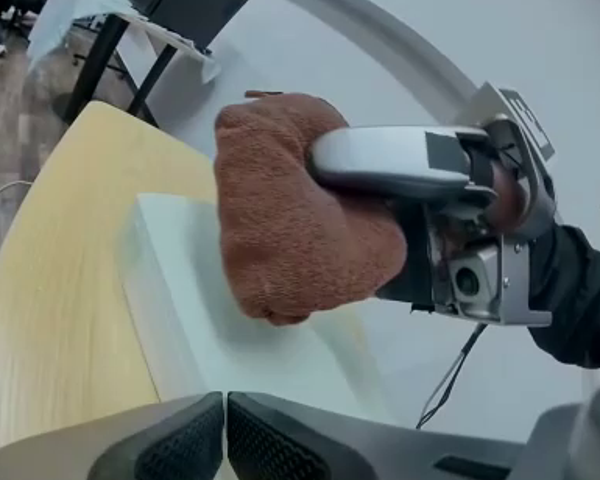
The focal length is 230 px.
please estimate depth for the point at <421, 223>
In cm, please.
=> 15.3
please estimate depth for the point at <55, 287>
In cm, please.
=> 9.5
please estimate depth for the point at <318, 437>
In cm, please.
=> 6.0
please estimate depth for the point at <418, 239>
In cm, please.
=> 15.5
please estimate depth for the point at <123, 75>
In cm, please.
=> 175.4
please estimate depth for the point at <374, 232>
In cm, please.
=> 11.5
